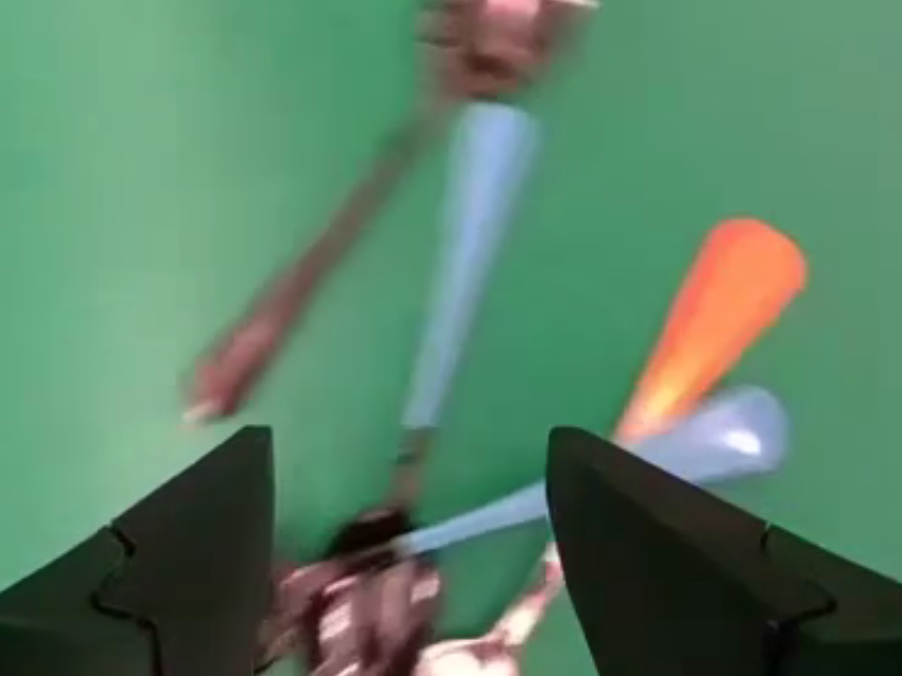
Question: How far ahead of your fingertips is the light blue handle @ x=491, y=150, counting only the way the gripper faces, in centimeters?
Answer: 14 cm or so.

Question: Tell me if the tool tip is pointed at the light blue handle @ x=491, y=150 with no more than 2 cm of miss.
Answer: no

